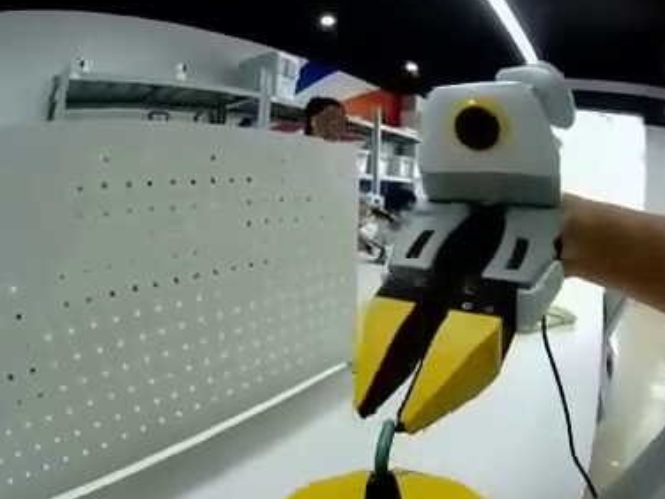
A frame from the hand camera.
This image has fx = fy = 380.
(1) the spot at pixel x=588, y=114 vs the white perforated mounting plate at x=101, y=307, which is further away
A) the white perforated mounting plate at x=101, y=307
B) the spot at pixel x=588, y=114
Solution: B
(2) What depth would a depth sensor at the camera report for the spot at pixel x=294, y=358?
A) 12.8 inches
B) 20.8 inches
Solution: B
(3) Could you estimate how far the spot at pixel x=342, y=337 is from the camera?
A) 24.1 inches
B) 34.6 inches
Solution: A
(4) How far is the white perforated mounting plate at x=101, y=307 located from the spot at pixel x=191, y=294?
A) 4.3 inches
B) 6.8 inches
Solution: A
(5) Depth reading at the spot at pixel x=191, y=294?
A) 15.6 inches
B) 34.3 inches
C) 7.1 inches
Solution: A
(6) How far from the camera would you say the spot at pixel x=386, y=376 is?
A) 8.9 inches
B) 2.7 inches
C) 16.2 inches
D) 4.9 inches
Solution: D
